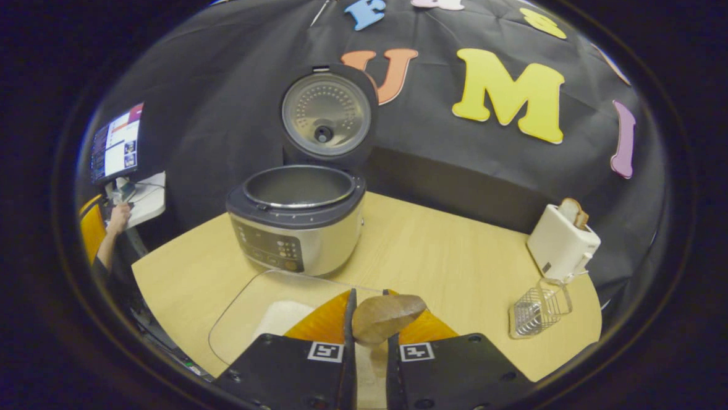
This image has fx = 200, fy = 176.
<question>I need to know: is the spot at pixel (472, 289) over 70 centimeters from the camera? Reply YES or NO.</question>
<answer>NO.</answer>
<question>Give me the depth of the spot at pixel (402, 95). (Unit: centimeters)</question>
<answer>It's 61.6 centimeters away.</answer>
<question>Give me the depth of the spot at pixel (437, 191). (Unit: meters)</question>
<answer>About 0.650 meters from the camera.</answer>
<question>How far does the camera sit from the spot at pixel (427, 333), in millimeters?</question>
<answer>The camera is 75 millimeters from the spot at pixel (427, 333).</answer>
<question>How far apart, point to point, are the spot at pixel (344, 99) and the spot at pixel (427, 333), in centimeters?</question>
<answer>That's roughly 44.3 centimeters.</answer>
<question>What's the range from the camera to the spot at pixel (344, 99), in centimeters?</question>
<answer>37.3 centimeters from the camera.</answer>
